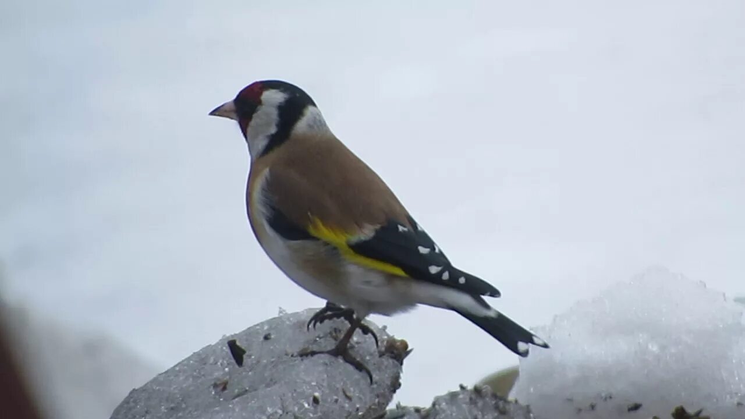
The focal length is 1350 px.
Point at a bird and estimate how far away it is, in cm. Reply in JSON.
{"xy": [346, 226], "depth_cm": 38.4}
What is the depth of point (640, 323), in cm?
40.6
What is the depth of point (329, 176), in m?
0.399
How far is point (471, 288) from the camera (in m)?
0.371
